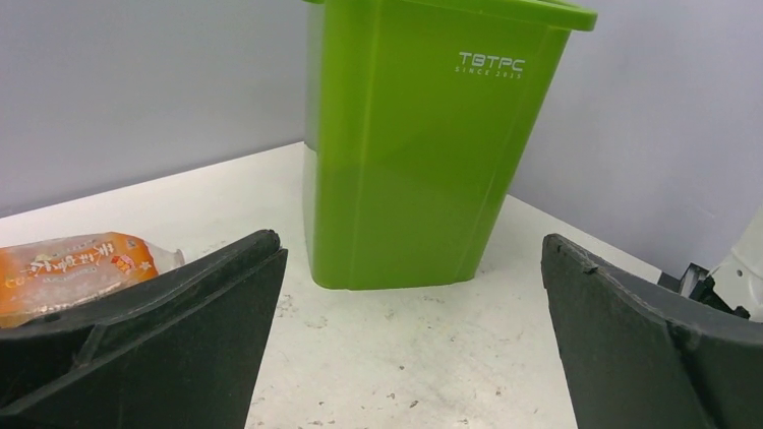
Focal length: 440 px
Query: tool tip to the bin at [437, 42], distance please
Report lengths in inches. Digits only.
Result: 12.2
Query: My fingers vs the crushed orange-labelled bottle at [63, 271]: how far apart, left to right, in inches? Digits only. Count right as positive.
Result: -13.7
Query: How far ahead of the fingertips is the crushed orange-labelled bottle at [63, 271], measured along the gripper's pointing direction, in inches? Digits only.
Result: 4.8
